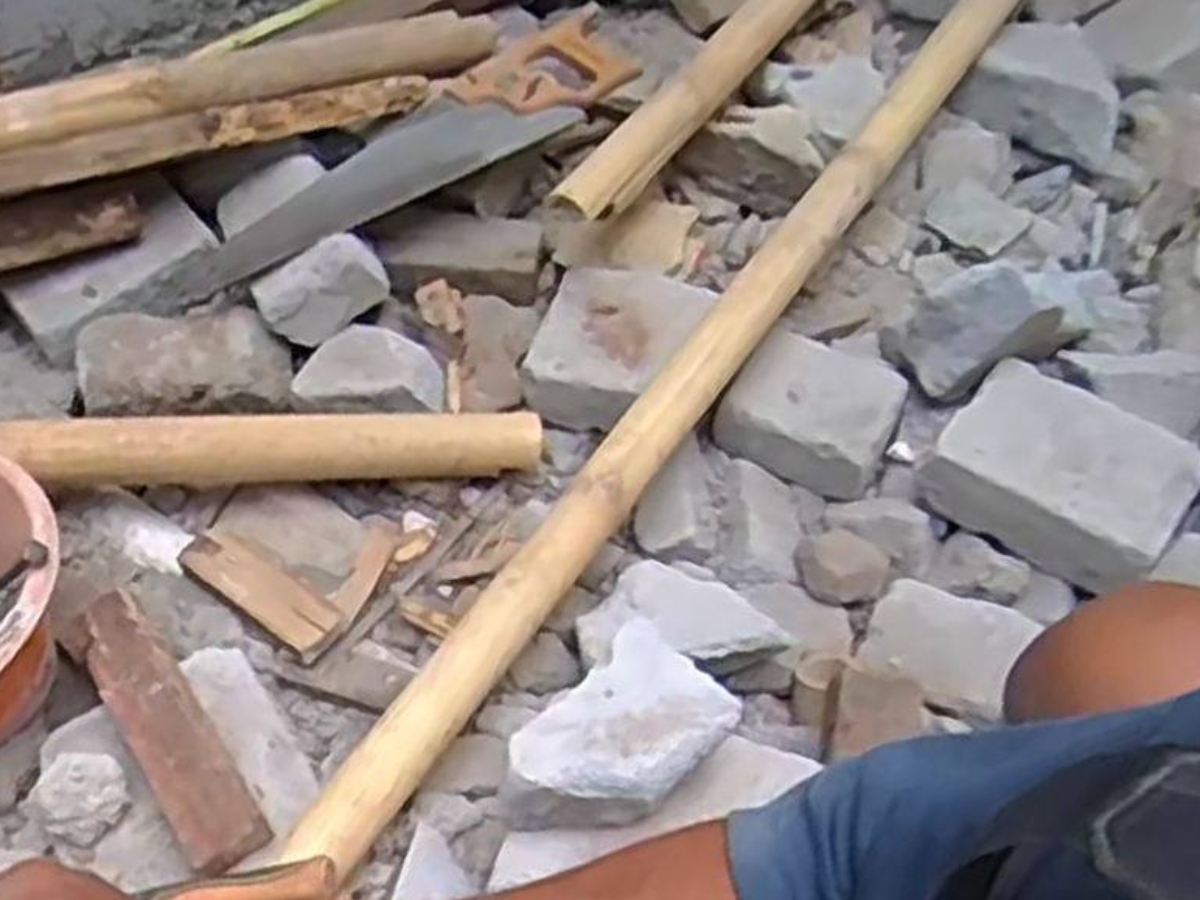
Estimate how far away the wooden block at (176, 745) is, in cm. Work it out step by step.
Endpoints: (71, 583), (238, 865)
Physical size ≈ 24.9 cm
Apparent size = √((238 - 71)² + (865 - 583)²) = 328 px
Focal length ≈ 1240 px
Distance = focal length × physical size / apparent size = 1240 × 24.9 / 328 = 94.1 cm
